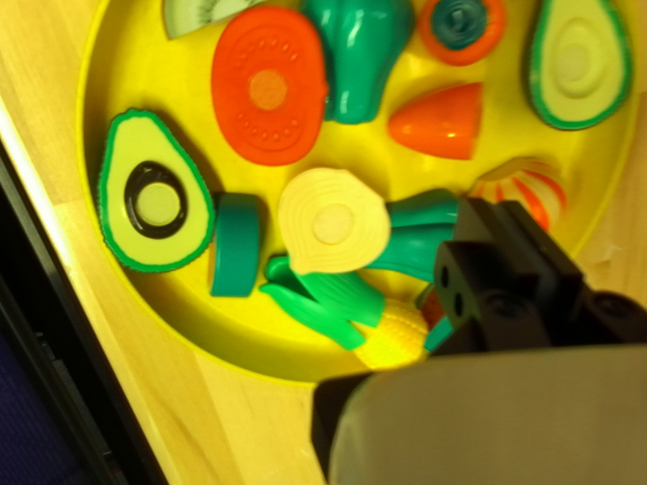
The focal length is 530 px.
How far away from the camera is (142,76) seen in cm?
21.7

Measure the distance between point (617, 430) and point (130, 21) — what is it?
0.204 metres

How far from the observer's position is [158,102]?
22.3cm

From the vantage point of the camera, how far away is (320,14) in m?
0.210

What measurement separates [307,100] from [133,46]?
74 millimetres

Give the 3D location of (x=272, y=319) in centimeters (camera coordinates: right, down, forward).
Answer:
(-2.8, 4.1, 28.0)

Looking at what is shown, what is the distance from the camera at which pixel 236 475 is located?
8.5 cm

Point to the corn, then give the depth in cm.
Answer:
[395, 335], 10.5 cm

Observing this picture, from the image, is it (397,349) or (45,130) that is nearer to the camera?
(397,349)

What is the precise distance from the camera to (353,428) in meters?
0.072

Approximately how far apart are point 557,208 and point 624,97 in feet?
0.182

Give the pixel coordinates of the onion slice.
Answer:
[332,222]

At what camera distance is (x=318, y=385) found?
0.098 m

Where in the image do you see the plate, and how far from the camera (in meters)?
[266,368], 0.271 meters

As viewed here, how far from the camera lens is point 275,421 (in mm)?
94

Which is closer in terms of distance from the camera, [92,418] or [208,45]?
[208,45]

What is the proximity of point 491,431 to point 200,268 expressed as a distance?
0.673 feet

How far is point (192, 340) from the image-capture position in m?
0.249

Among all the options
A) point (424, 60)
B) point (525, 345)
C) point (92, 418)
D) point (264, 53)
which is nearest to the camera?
point (525, 345)

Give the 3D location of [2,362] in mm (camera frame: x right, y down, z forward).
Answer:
(-154, 57, 240)
